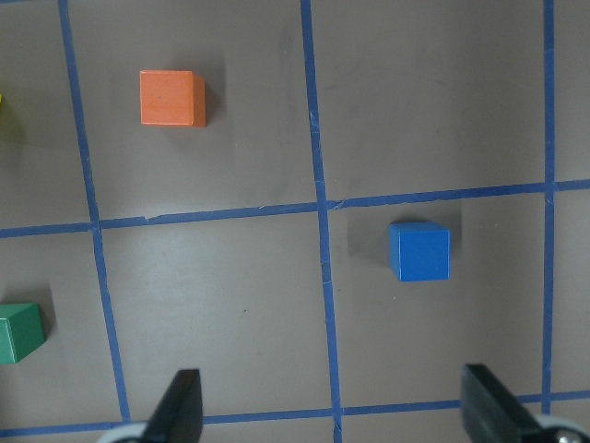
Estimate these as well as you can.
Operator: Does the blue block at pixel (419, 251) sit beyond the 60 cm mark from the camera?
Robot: No.
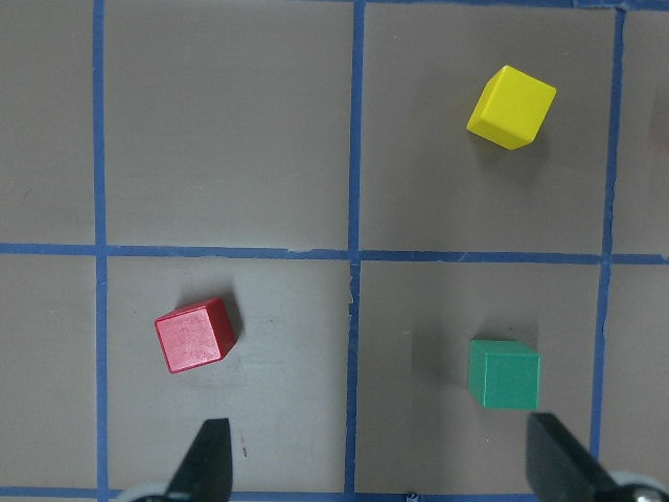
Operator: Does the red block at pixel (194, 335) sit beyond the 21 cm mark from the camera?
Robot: Yes.
